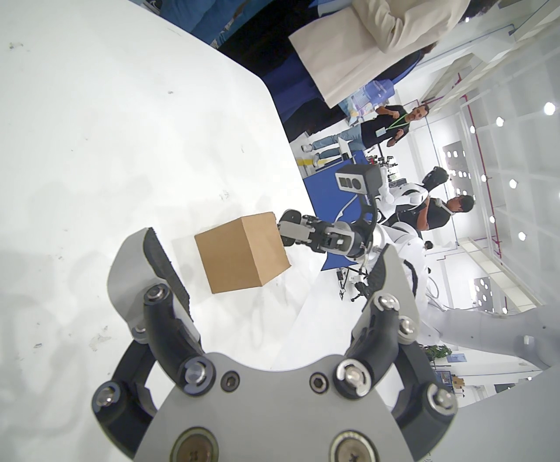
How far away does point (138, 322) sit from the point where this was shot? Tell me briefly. Point (138, 322) lies at roughly 7.5 centimetres from the camera.
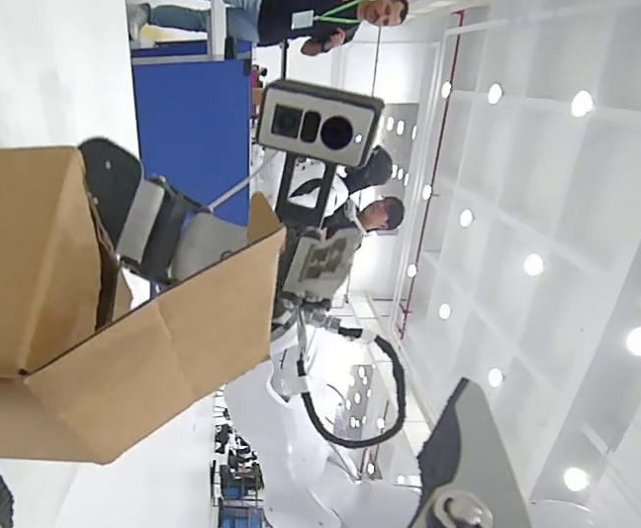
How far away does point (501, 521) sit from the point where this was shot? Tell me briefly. Point (501, 521) lies at roughly 8.7 centimetres from the camera.
